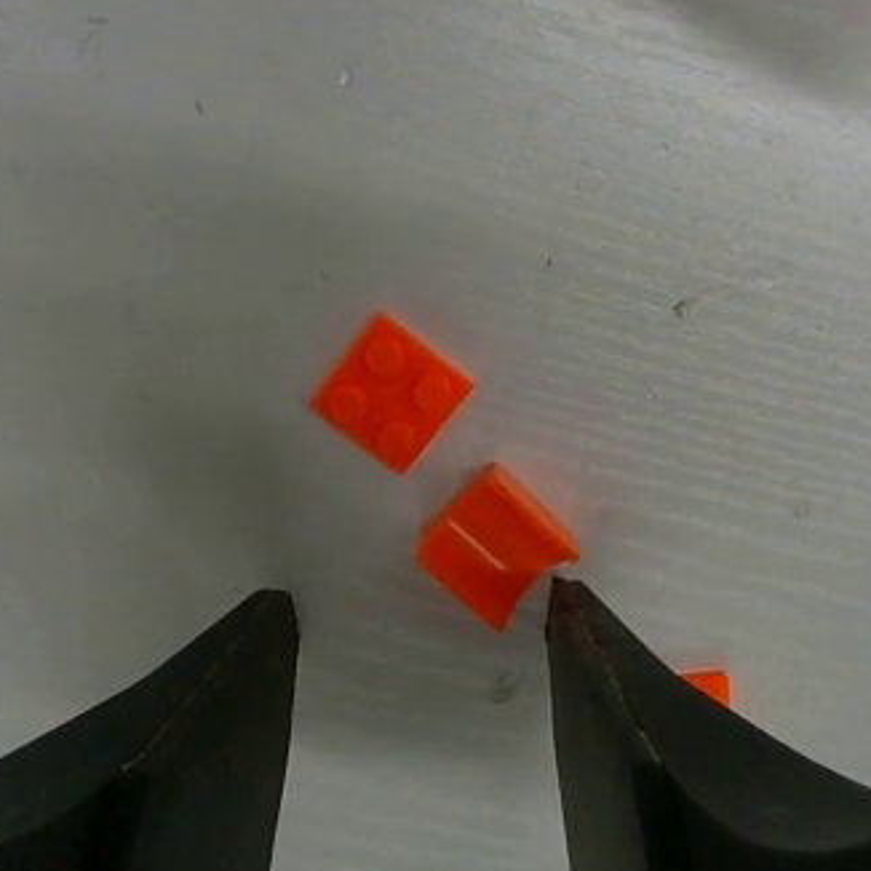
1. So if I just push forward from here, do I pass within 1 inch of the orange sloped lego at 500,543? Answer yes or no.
yes
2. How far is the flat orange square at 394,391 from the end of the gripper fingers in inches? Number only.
1.2
